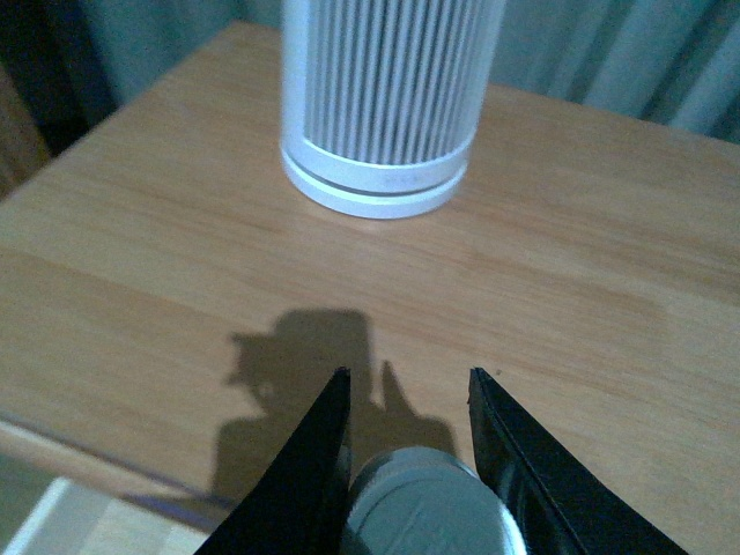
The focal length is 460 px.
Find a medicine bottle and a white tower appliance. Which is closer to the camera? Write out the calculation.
Medicine bottle: pixel (434, 509), depth ≈ 7.1 cm
White tower appliance: pixel (387, 104), depth ≈ 23.4 cm
Depths: 7.1 < 23.4
Closer to the camera: medicine bottle
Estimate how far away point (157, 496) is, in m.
0.176
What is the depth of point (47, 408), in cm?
19.0
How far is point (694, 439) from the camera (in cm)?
20.9
